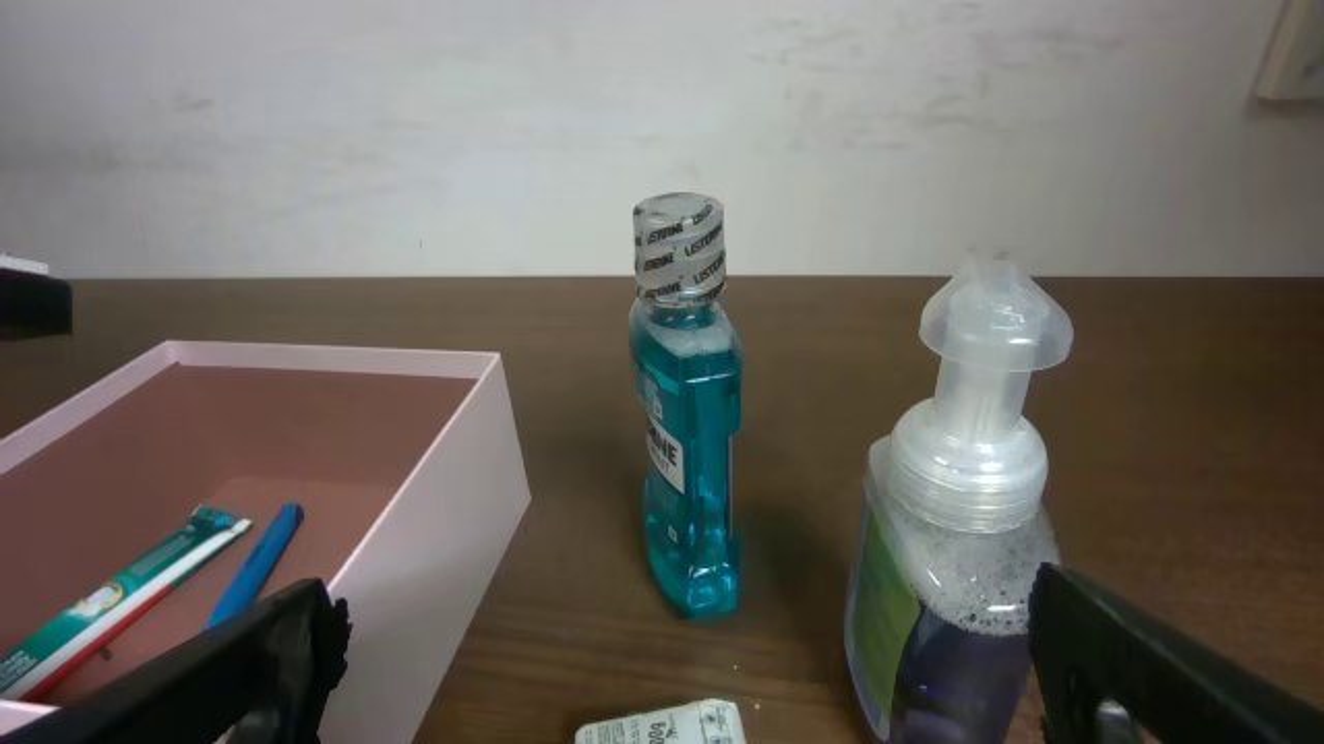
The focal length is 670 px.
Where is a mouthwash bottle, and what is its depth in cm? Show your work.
Pixel: (683, 333)
Edge pixels: (645, 409), (738, 402)
Size in the image = sqrt((738 - 645)^2 + (409 - 402)^2) = 93 px
Real size: about 3.5 cm
Depth = focal length * real size / size in the image = 670 * 3.5 / 93 = 25.2 cm
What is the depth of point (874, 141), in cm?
54.8
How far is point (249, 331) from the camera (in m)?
0.58
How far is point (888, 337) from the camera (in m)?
0.51
